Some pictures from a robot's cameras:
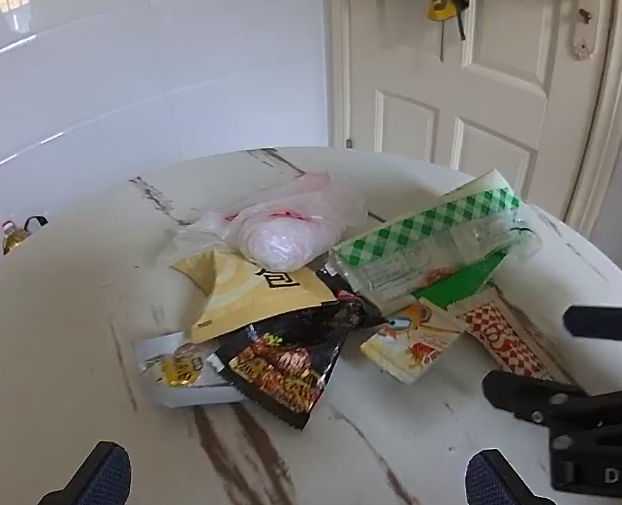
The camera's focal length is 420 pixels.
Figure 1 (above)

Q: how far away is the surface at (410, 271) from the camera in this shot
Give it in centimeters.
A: 26
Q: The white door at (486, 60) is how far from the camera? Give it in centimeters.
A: 91
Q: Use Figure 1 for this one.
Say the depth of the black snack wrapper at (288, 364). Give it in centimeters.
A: 20
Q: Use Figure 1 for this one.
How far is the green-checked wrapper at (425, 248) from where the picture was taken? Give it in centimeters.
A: 26
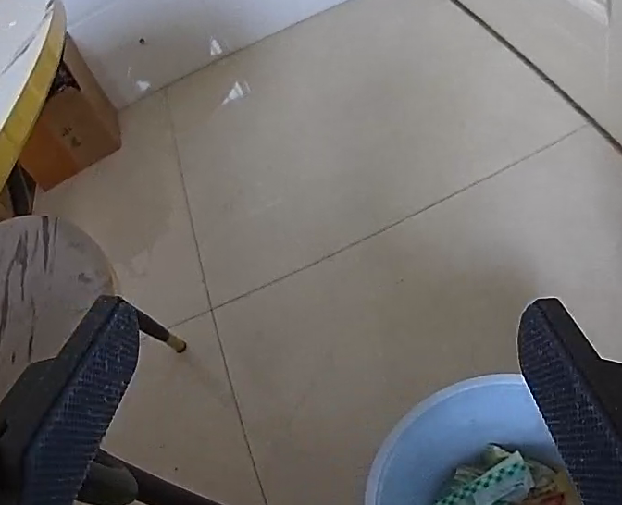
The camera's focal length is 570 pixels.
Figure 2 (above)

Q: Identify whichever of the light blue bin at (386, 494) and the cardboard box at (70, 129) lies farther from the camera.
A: cardboard box
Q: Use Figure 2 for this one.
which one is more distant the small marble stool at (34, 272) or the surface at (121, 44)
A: surface at (121, 44)
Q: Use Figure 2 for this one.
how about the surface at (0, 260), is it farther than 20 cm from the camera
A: yes
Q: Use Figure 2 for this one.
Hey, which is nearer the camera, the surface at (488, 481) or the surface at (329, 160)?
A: surface at (488, 481)
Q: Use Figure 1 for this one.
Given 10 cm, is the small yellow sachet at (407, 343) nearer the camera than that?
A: no
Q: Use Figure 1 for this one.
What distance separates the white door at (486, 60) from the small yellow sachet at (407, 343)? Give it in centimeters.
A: 95
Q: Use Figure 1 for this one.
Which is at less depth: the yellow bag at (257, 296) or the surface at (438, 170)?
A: yellow bag at (257, 296)
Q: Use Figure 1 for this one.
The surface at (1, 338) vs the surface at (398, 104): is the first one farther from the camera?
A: no
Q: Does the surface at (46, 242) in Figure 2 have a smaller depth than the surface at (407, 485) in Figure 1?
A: no
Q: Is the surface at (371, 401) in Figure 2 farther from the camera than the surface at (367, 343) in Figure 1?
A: yes
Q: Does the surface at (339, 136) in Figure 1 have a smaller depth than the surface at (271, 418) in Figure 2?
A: no
